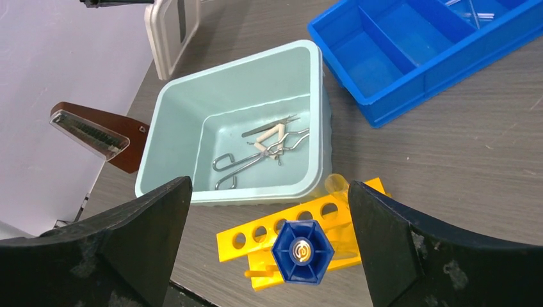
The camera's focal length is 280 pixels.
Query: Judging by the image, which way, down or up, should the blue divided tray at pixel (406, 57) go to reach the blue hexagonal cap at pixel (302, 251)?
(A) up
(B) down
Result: B
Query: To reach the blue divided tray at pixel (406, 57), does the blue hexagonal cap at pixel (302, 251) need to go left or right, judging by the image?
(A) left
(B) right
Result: B
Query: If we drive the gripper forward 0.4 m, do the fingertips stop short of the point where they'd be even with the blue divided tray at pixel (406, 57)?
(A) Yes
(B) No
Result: B
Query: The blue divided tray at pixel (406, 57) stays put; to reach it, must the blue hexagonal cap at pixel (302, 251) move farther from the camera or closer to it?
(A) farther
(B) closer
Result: A
